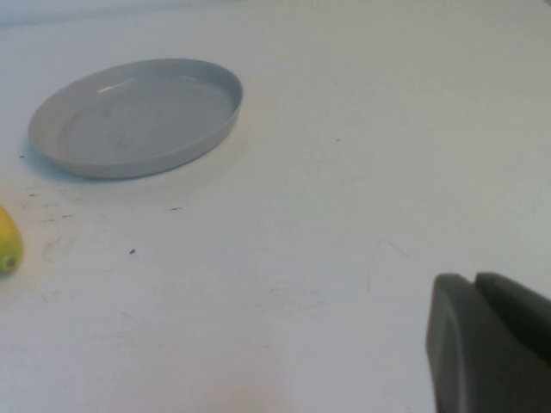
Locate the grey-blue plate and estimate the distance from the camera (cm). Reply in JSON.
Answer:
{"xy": [139, 116], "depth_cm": 45.8}

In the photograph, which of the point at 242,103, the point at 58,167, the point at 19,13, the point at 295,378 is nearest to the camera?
the point at 295,378

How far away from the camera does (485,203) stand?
355 millimetres

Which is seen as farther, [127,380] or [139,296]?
[139,296]

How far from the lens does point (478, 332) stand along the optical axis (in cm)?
8.8

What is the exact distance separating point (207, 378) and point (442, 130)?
0.281 m

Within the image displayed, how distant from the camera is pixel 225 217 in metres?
0.355

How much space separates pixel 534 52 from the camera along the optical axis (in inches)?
20.74

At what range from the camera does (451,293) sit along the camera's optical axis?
106 mm

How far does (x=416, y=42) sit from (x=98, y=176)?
0.362 metres

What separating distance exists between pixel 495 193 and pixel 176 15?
0.449m

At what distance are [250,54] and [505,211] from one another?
1.031ft

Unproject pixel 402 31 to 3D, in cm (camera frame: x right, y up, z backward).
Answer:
(14.9, 20.1, -57.8)

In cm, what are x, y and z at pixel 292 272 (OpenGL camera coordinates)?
(1.5, -3.6, -31.4)

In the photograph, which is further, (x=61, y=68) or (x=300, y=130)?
(x=61, y=68)

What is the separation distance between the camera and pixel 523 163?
38.8 centimetres

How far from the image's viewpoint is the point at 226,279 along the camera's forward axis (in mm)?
312

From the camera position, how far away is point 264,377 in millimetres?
262
